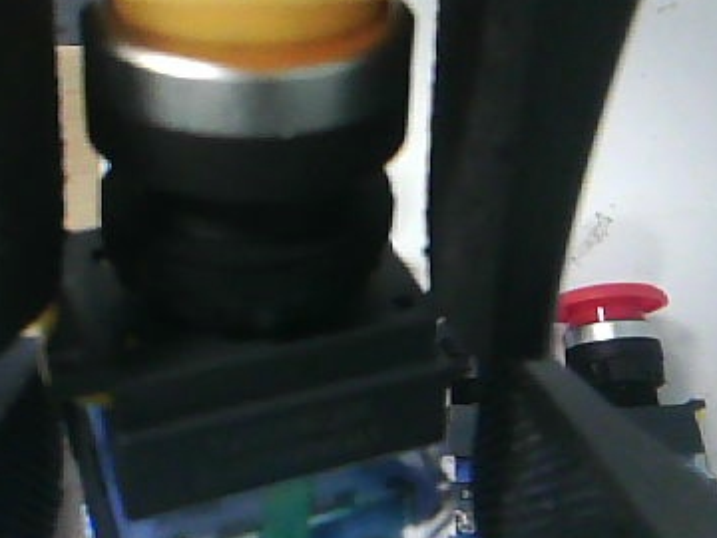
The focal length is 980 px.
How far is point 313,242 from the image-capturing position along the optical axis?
0.295ft

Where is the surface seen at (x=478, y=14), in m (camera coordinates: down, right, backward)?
(-0.020, 0.009, -0.075)

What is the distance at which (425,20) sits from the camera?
0.40m

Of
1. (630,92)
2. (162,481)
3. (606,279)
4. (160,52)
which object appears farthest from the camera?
(630,92)

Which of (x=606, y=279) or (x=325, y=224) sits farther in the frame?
(x=606, y=279)

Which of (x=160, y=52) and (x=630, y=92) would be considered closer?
(x=160, y=52)

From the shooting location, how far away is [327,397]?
98 millimetres

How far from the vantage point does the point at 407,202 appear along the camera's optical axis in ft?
1.22

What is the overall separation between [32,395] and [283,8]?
53 mm

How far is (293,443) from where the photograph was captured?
100mm

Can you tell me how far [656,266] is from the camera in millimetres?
366

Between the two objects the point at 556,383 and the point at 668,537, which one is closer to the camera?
the point at 668,537

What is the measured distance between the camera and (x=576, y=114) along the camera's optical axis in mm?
78

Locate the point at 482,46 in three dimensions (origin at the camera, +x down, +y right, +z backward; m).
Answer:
(-0.017, 0.010, -0.076)

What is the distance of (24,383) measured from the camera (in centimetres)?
10.1

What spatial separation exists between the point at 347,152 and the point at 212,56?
0.046ft

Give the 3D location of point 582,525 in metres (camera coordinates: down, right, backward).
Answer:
(0.022, 0.019, -0.089)

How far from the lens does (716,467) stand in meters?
0.34

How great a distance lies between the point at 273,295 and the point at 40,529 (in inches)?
1.62

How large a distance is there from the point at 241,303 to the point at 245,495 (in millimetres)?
22

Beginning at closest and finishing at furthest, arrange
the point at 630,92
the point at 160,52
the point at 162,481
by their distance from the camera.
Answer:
the point at 160,52
the point at 162,481
the point at 630,92

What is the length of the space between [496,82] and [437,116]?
12 mm
